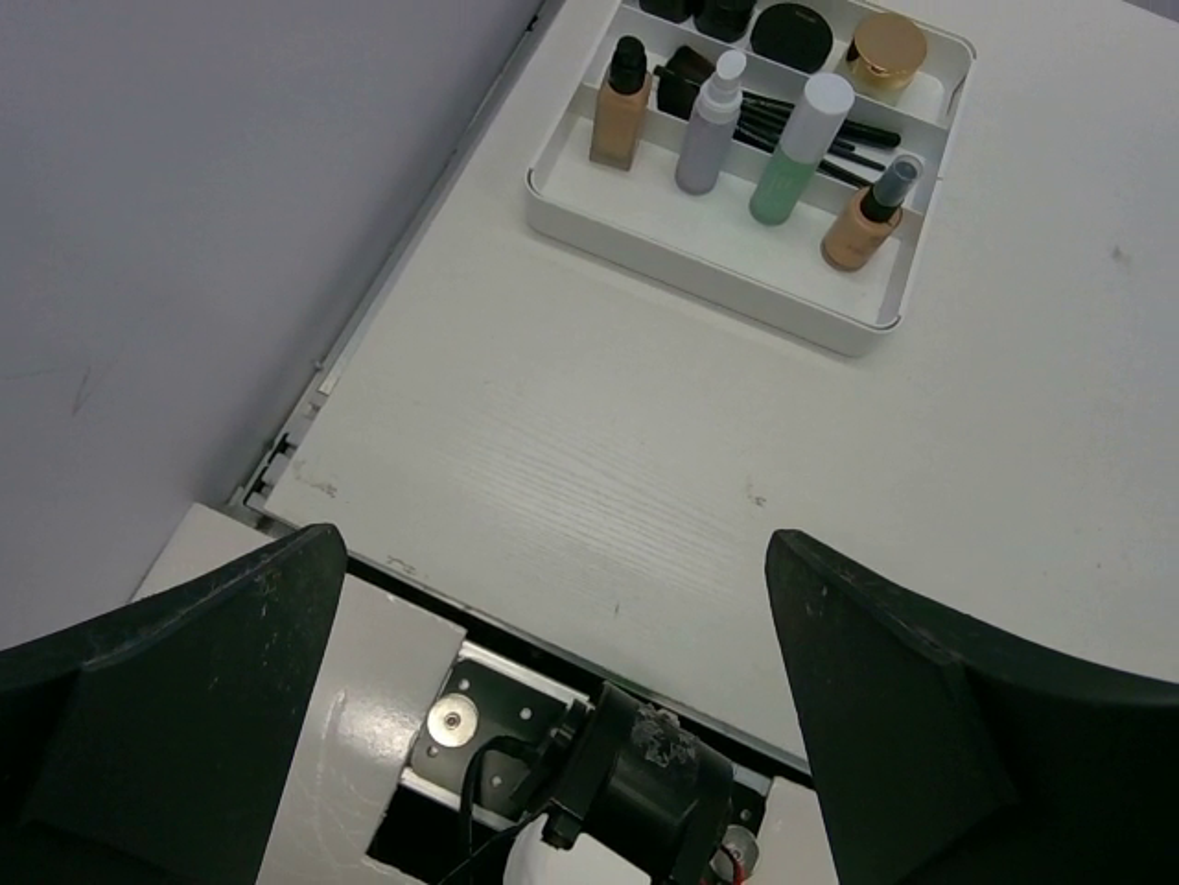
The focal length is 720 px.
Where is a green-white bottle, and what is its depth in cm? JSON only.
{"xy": [829, 96], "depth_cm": 41.4}
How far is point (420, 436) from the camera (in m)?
0.468
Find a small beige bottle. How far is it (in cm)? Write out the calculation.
Position in the image: (623, 93)
Opposite edges: (599, 97), (644, 107)
Size in pixels = √((644 - 599)² + (107 - 97)²) = 46 px
Physical size ≈ 3.0 cm
Depth = focal length · physical size / size in pixels = 720 · 3.0 / 46 = 47.0 cm
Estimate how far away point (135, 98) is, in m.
0.273
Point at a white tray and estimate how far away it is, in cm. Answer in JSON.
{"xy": [702, 244], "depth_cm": 51.6}
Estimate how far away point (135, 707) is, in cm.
8.0
